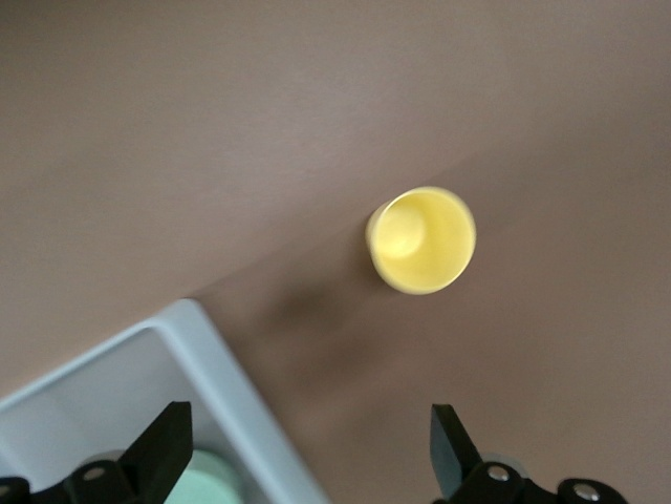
TCP to the bowl located at <210, 477> along tool axis (centimetres): 16.9
the cup located at <423, 240> distance (gripper tips) (centimetres): 23.5
the bowl located at <210, 477> left/right of gripper: left
